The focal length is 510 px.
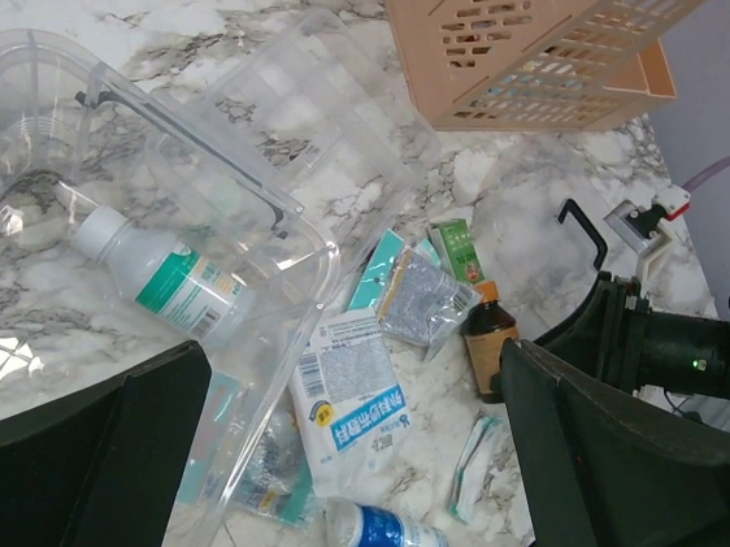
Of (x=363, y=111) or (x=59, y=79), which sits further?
(x=363, y=111)

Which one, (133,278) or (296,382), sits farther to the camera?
(296,382)

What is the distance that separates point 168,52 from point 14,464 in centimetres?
34.8

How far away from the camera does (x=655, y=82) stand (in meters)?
0.579

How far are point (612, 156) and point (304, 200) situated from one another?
0.448 m

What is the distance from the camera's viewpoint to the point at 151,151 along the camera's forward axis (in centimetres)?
33.4

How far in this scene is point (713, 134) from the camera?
68.8 cm

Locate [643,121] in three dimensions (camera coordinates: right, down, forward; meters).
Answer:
(0.390, -0.213, 0.704)

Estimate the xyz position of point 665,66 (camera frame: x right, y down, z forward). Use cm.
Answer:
(34.5, -23.6, 57.5)

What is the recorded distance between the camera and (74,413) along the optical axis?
90 millimetres

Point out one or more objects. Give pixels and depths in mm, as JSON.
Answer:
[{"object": "green label", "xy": [165, 281], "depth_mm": 279}, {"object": "silver sachet", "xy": [420, 300], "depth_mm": 400}]

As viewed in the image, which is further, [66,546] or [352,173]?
[352,173]

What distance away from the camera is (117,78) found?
8.46 inches

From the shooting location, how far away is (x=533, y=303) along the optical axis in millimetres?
499

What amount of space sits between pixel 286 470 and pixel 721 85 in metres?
0.734

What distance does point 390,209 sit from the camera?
1.409ft

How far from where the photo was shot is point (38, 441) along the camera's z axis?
7.7 cm

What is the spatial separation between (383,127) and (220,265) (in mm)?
195
